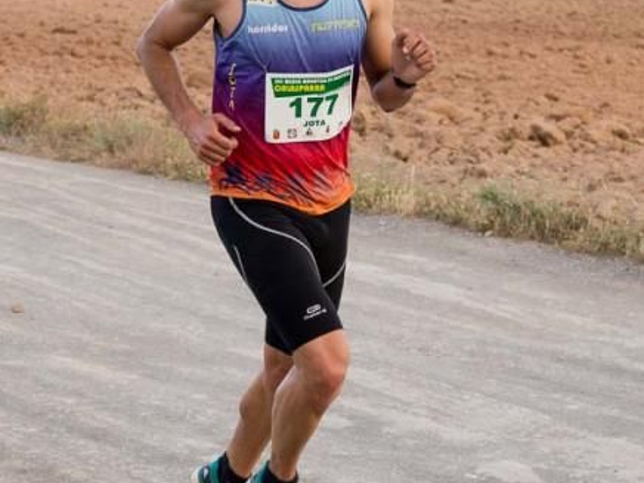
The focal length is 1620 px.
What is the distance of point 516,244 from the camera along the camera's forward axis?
36.3 feet

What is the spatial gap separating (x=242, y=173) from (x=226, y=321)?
3717mm

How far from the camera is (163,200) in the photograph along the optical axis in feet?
40.9

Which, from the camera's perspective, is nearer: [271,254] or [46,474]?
[271,254]

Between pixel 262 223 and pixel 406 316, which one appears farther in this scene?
pixel 406 316

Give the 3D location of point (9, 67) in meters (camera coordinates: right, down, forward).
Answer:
(-4.67, -2.61, 24.22)

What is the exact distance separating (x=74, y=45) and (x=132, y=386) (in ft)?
70.8

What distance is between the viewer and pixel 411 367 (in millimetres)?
7797

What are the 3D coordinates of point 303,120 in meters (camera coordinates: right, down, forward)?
(-0.06, -0.37, 4.98)

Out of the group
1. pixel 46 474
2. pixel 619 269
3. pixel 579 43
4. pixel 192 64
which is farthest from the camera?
pixel 579 43

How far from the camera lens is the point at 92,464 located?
615 cm

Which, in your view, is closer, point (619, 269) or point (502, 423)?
point (502, 423)

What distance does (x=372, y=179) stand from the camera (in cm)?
1317

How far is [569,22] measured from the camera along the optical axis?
36.1m

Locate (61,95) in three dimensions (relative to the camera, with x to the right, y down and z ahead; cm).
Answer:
(-332, -186, 2063)

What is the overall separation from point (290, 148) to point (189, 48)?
77.8 ft

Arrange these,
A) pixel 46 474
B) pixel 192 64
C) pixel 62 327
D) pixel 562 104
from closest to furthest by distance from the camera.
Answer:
pixel 46 474 → pixel 62 327 → pixel 562 104 → pixel 192 64

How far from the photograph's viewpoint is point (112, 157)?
14436 mm

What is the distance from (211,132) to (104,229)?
648 centimetres

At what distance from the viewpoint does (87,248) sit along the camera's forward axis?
10.5 metres

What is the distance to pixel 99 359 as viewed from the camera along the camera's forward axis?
306 inches

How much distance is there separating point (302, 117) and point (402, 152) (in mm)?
11382

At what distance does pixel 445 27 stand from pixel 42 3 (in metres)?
10.4
